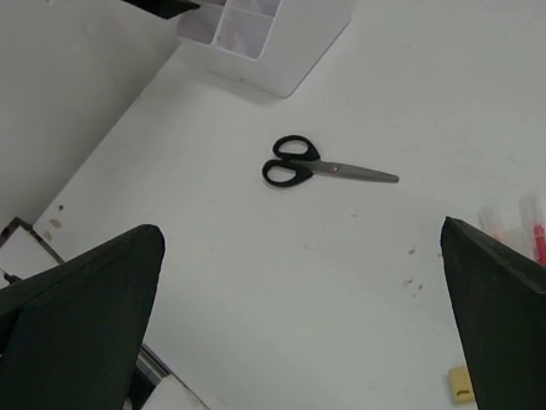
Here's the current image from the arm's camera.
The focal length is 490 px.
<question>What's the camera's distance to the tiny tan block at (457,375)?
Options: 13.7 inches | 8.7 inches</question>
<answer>13.7 inches</answer>
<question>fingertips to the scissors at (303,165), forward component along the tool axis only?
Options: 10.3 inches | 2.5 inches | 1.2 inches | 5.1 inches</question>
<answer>10.3 inches</answer>
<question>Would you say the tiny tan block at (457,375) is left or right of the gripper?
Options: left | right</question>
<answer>right</answer>
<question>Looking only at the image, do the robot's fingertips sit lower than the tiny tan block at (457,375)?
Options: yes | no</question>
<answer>no</answer>
